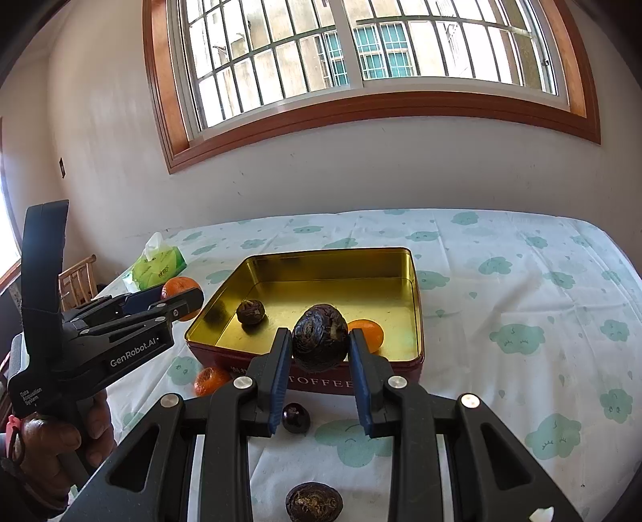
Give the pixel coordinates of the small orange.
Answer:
[367,332]

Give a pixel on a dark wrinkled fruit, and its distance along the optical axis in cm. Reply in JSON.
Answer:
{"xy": [319, 341], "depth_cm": 11.2}

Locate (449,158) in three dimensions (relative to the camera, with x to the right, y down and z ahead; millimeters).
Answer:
(337, -300, 528)

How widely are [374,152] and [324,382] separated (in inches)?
23.20

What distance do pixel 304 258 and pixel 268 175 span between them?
0.495 metres

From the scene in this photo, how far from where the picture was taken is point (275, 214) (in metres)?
0.800

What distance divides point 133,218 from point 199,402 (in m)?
1.501

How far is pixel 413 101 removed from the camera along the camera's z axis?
47.2 centimetres

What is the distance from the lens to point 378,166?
60.9cm

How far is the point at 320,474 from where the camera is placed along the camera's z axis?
14.4 cm

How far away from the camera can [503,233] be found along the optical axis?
1.244 feet

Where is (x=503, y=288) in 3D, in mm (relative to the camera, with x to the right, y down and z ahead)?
(247, 20, 266)

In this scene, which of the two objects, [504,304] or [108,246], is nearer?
[504,304]

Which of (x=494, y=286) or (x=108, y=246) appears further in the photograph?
(x=108, y=246)

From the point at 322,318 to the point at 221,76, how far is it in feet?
3.808

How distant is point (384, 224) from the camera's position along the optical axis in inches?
19.39

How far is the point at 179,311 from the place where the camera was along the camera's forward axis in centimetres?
16.6

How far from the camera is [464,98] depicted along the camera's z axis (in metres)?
0.417
